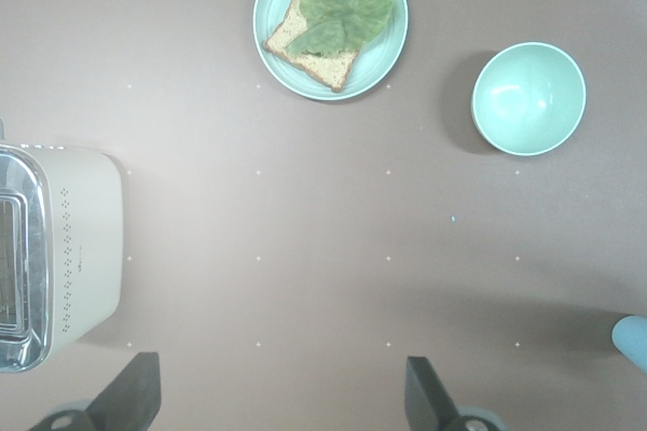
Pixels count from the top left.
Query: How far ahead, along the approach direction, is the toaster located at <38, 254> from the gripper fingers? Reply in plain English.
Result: Measured along the approach axis, the fingertips are short of the toaster located at <38, 254> by 271 mm.
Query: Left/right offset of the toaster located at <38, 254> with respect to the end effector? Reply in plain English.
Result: The side offset from the fingertips to the toaster located at <38, 254> works out to 275 mm left.
